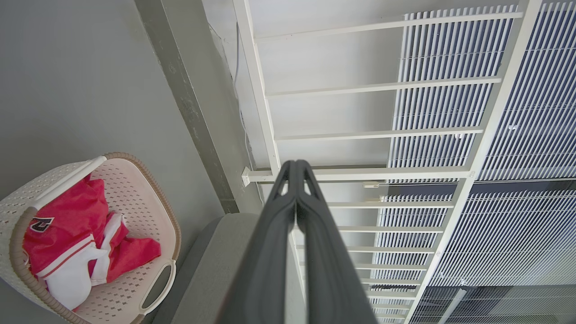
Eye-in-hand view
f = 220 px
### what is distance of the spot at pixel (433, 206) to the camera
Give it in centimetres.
About 104.6 centimetres.

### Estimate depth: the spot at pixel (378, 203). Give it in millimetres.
About 1086 millimetres.

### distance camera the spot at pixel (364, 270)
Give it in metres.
About 1.378 metres.

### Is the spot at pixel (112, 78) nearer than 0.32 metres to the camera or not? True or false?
False.

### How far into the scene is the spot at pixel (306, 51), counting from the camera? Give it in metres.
About 0.915 metres.

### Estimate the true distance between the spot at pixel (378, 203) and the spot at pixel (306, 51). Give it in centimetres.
About 78.4 centimetres.

